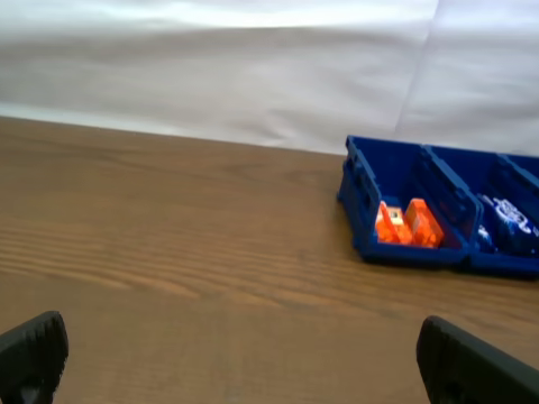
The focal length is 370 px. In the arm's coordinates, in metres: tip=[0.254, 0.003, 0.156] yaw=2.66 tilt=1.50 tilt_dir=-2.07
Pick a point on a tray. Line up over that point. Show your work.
Tray: at (411, 249)
Spot straight below the gripper: below the image
Offset right in the image ≈ 0.173 m
Offset up in the image ≈ 0.226 m
Image right, in the arm's axes = (cos(yaw), sin(yaw)) = (cos(2.66), sin(2.66)) = (-0.886, 0.463)
Image up, in the arm's axes = (-sin(yaw), cos(yaw)) = (-0.463, -0.886)
Move = offset right × image right + offset up × image up = 0.173 × (-0.886, 0.463) + 0.226 × (-0.463, -0.886) = (-0.258, -0.120) m
New position = tip + move = (0.254, 0.003) + (-0.258, -0.120) = (-0.004, -0.117) m
Length of the move = √((-0.258)² + (-0.120)²) = 0.285 m
Lined up before moving (within 0.02 m)? 0.285 ≥ 0.02, so no
